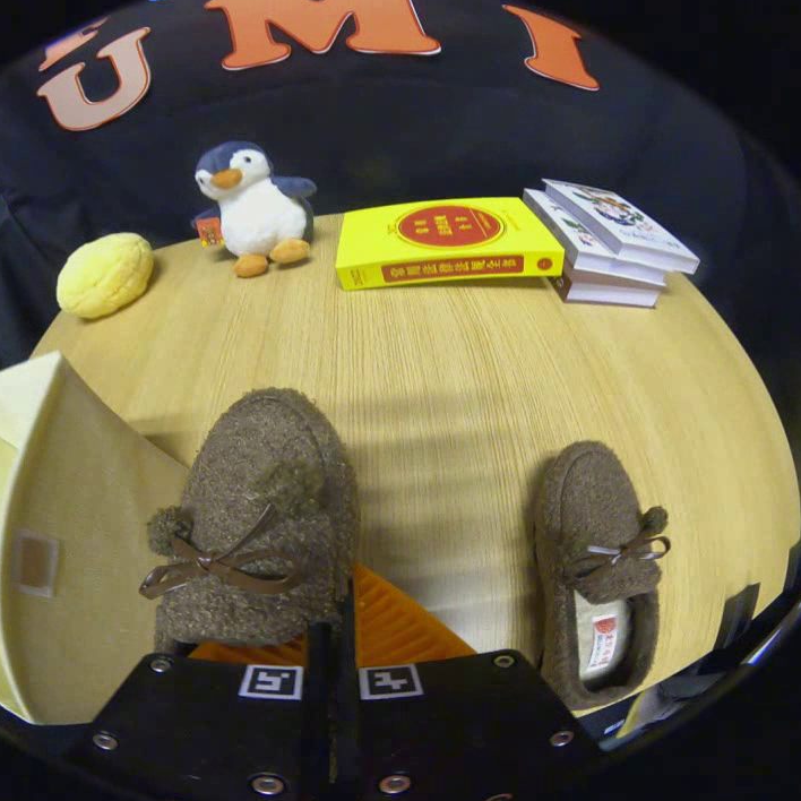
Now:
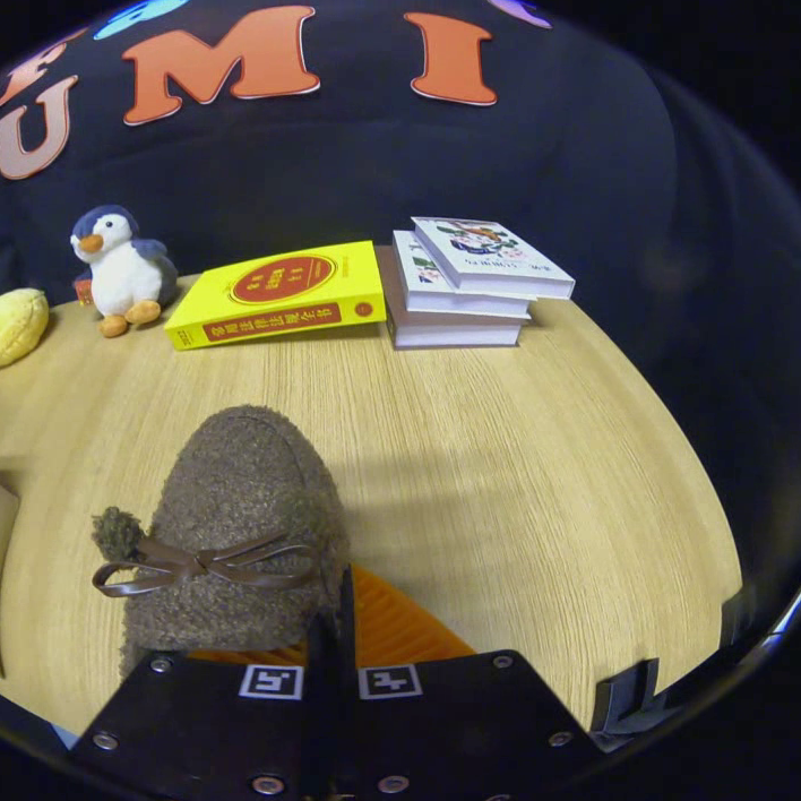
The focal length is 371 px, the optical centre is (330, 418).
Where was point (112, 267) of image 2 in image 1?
[251, 204]
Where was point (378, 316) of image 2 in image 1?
[555, 271]
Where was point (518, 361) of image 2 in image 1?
[657, 322]
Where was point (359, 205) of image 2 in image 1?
[486, 162]
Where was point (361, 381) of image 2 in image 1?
[549, 331]
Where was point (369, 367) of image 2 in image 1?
[549, 316]
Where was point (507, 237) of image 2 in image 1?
[631, 209]
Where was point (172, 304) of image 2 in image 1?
[316, 244]
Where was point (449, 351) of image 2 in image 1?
[608, 308]
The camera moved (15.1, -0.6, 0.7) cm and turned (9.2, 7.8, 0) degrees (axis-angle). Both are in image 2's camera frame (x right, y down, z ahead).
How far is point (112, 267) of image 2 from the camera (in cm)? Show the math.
In image 1: (251, 204)
Lens distortion: too large to triangulate
Depth by eye ≈ 42.5 cm
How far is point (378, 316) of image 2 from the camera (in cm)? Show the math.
In image 1: (555, 271)
Lens distortion: too large to triangulate
Depth by eye ≈ 38.1 cm
